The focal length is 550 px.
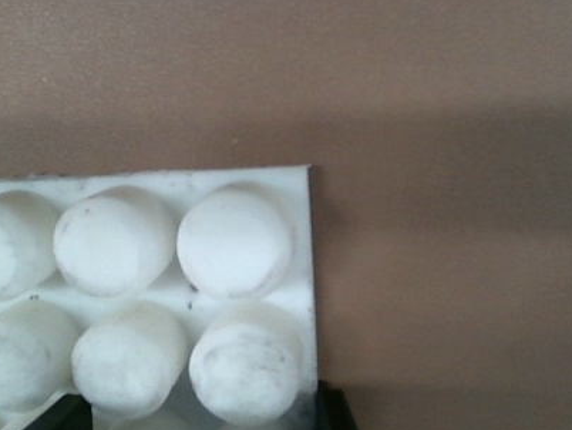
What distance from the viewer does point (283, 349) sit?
129 mm

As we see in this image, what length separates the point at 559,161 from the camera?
5.41 inches

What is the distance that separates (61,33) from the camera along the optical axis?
0.463 ft

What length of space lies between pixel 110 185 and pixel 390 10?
0.271 feet

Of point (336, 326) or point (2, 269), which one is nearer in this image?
point (2, 269)

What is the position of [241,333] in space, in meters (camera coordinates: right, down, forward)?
(-0.011, 0.028, 0.128)

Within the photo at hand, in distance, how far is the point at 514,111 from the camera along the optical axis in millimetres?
136

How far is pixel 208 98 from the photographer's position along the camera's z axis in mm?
142

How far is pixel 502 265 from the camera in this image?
0.144 metres

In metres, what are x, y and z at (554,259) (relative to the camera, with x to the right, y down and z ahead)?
(0.067, 0.011, 0.143)

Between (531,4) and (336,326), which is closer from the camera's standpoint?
(531,4)

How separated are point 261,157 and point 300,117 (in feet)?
0.047

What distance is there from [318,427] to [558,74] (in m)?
0.104

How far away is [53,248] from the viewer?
12.9cm

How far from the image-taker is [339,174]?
14.3 cm

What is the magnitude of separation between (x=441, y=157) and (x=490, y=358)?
0.055m

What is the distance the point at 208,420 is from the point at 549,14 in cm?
13.3

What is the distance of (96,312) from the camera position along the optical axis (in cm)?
14.6

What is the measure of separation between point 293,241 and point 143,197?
0.039 meters

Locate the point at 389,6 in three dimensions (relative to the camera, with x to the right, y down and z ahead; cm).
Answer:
(2.4, -5.0, 13.3)
